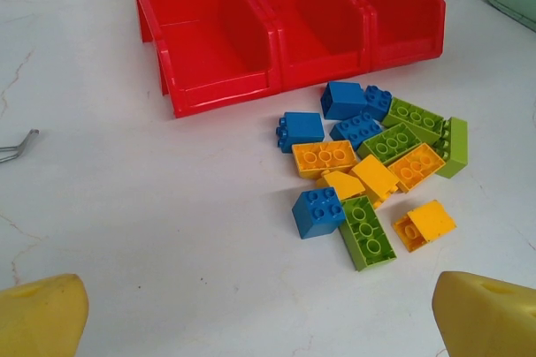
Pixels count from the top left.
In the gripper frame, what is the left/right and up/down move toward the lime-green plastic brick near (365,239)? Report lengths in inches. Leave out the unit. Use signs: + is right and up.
3.9, -5.1
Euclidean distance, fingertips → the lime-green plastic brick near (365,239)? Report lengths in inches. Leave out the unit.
9.7
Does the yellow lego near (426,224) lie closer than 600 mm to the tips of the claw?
yep
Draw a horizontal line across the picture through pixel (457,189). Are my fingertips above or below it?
below
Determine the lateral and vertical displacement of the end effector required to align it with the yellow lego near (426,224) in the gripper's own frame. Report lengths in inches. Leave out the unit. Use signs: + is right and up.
6.1, -4.6
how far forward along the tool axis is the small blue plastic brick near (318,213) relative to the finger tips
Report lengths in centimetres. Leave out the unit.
18.0
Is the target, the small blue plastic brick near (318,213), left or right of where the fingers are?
right
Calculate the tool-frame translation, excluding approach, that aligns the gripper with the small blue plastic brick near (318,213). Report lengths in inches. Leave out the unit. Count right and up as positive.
2.1, -3.8
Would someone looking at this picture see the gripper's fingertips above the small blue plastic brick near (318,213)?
nope
